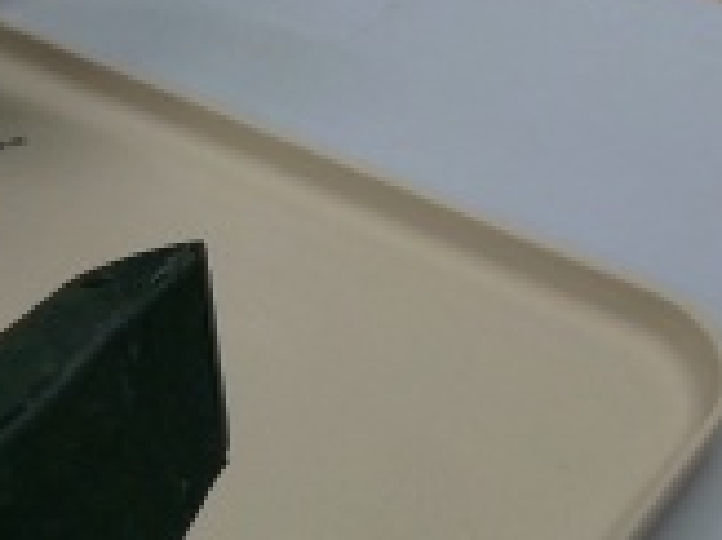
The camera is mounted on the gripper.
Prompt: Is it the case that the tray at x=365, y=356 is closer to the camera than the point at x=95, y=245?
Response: Yes.

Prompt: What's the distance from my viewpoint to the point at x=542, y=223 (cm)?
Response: Approximately 27.7 cm.

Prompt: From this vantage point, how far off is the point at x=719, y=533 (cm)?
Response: Approximately 18.2 cm.

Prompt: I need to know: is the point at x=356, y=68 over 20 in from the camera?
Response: No.

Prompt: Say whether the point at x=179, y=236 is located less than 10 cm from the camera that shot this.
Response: No.

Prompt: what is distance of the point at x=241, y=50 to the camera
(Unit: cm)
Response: Approximately 40.1 cm.

